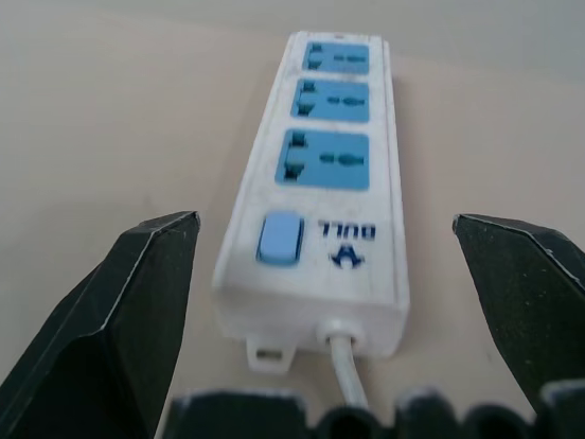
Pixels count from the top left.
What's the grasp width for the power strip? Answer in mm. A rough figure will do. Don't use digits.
Fifty-eight millimetres

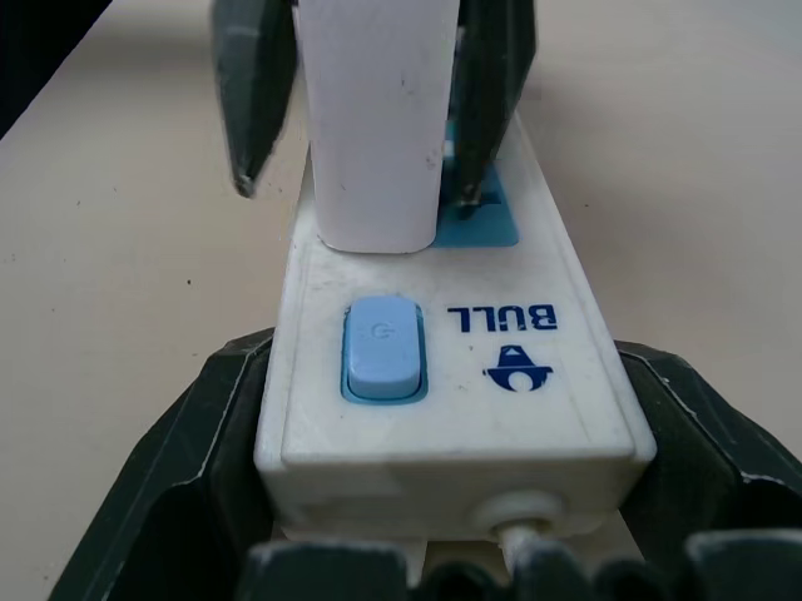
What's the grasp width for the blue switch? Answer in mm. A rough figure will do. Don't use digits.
Twelve millimetres

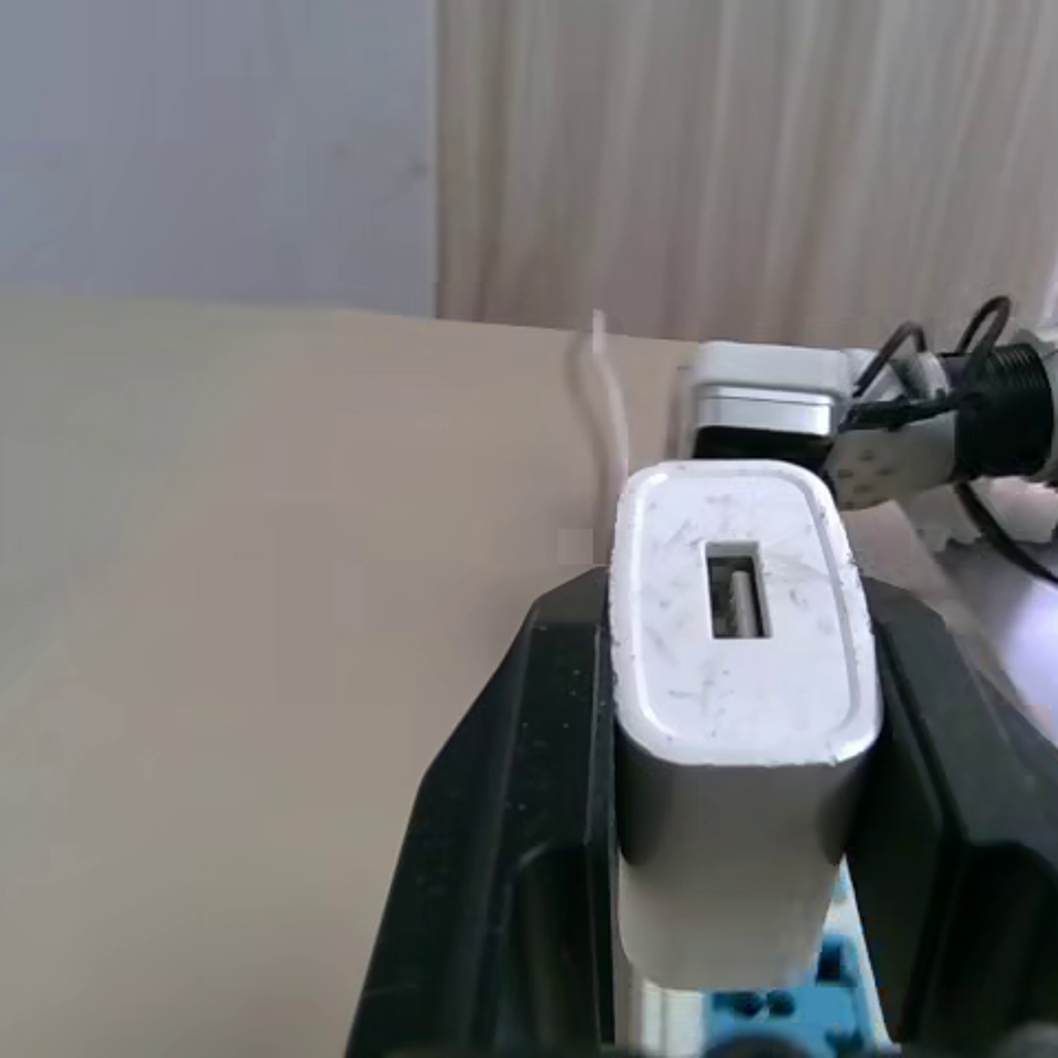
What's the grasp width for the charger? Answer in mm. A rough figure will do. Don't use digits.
Twenty-one millimetres

